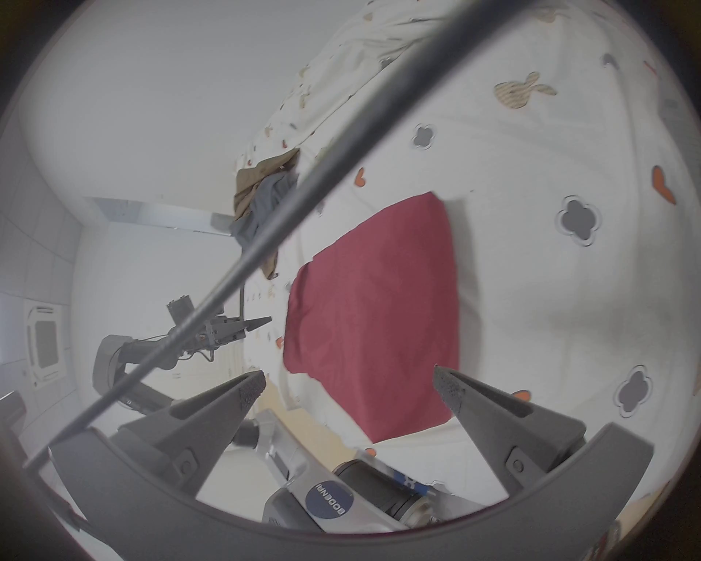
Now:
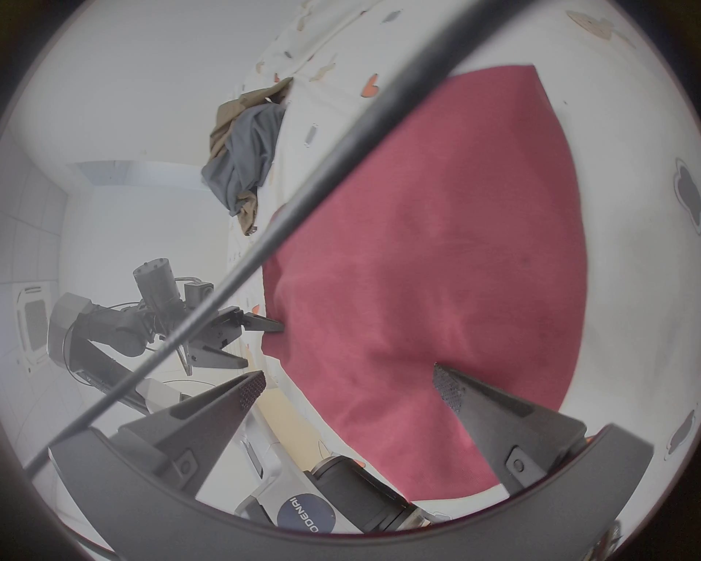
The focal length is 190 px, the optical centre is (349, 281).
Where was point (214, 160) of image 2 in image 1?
[241, 219]
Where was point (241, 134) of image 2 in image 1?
[264, 200]
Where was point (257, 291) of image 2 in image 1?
[280, 326]
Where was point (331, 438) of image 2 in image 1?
[347, 434]
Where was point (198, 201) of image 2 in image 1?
[209, 244]
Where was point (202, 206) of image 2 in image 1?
[213, 249]
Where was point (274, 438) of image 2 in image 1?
[299, 444]
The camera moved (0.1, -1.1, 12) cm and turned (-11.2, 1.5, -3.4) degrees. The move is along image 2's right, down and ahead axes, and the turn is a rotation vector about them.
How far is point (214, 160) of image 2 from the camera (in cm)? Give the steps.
In image 1: (241, 219)
Lens distortion: too large to triangulate
Depth ≈ 38.7 cm
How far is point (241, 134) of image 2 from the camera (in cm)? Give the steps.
In image 1: (264, 200)
Lens distortion: too large to triangulate
Depth ≈ 35.2 cm
